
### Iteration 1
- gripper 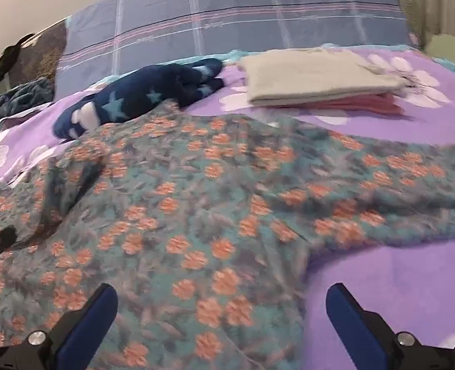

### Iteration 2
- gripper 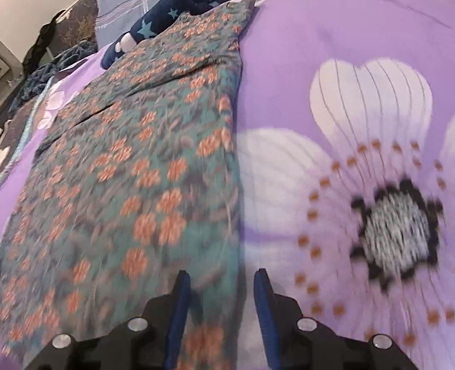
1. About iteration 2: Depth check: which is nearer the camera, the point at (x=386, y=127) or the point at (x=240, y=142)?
point at (x=386, y=127)
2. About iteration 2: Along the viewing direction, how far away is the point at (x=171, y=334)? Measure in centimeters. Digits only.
7.2
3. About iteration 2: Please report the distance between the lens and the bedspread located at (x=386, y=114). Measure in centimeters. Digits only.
12.8
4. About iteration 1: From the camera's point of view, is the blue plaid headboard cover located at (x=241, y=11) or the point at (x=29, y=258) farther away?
blue plaid headboard cover located at (x=241, y=11)
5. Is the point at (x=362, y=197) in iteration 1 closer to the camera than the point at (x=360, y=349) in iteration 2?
Nope.
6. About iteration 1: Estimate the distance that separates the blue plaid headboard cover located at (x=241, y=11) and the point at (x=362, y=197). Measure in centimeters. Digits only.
89.7
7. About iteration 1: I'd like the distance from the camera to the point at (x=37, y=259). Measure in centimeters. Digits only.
20.7
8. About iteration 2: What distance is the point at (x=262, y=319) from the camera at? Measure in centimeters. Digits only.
8.3
